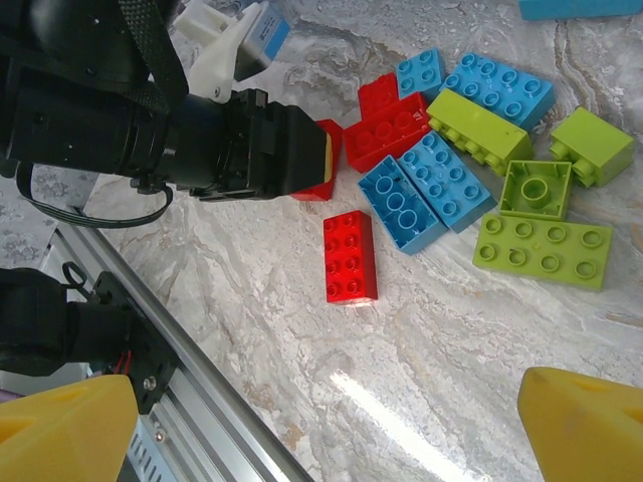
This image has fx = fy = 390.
If this photo were rotated a quarter turn counterclockwise, would the red lego @ <349, 255> end up above or below the lime brick @ <489, 138>?

Below

Supposing the image were spun a quarter turn four times, would the red lego @ <349, 255> lie to the left or right of the lime brick @ <489, 138>?

Left

Discarding the one that sits lower in the picture, which of the lime brick @ <489, 138> or the red lego @ <349, 255> is kept?

The lime brick

